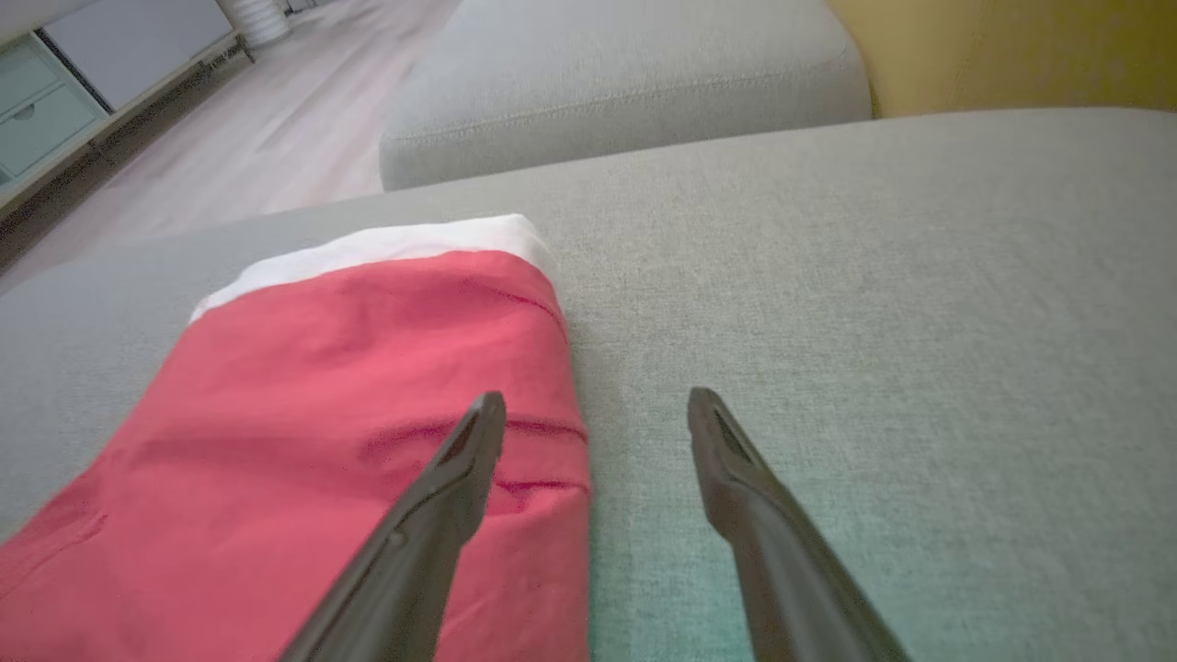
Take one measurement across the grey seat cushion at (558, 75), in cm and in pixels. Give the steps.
Physical size ≈ 51.2 cm
Endpoints: (395, 100), (845, 32)
Apparent size = √((845 − 395)² + (100 − 32)²) = 455 px
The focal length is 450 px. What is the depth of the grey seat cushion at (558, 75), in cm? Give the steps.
Depth = focal length × physical size ÷ apparent size = 450 × 51.2 ÷ 455 = 50.6 cm
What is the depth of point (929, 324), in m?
0.17
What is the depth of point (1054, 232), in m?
0.19
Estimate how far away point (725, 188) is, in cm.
25.4
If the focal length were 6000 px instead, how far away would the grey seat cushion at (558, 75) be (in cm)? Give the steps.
Depth = focal length × physical size ÷ apparent size = 6000 × 51.2 ÷ 455 = 675.2 cm
